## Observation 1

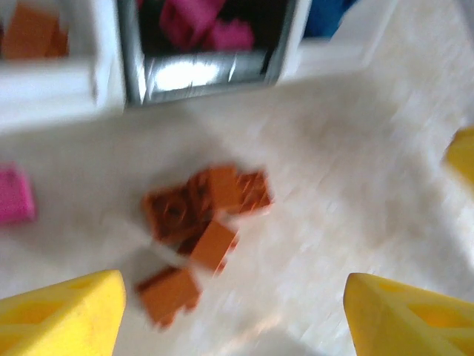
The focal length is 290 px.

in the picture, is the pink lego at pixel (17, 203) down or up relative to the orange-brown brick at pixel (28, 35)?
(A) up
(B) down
(B)
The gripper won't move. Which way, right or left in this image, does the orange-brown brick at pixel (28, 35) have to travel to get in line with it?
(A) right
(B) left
(A)
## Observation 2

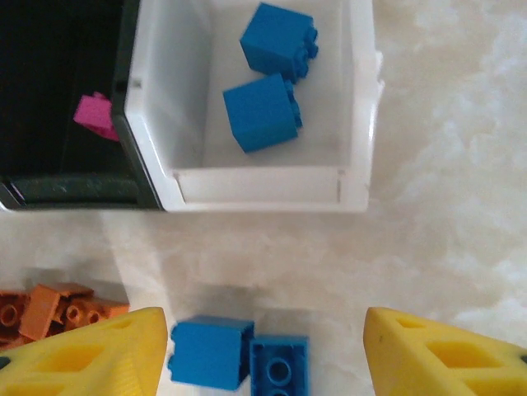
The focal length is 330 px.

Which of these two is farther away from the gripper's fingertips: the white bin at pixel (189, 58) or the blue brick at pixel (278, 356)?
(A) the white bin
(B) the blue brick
(A)
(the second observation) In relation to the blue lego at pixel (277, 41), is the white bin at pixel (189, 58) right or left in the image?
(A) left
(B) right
(A)
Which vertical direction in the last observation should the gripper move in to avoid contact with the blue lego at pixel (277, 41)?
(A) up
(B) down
(B)
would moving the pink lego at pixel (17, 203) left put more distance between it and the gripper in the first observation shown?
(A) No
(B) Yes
(B)
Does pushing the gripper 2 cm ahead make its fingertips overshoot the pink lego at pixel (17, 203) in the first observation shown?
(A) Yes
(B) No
(B)
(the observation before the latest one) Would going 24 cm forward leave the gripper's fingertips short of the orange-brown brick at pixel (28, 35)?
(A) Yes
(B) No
(B)
